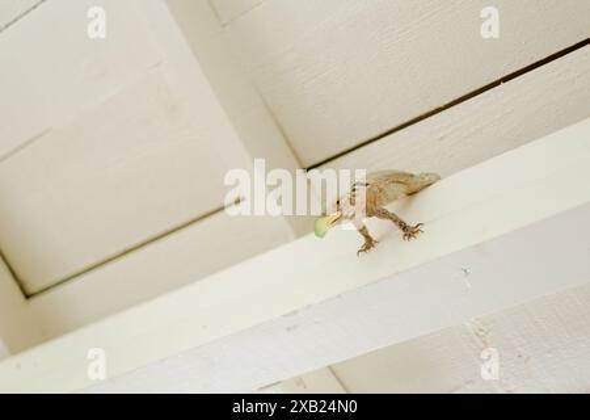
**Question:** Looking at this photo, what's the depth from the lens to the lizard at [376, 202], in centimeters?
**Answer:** 82.0 cm

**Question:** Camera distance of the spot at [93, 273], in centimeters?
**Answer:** 109.2 cm

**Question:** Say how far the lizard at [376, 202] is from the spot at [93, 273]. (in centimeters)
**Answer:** 43.7 cm

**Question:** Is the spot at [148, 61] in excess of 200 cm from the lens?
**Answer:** Nope

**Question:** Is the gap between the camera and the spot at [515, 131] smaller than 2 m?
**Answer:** Yep

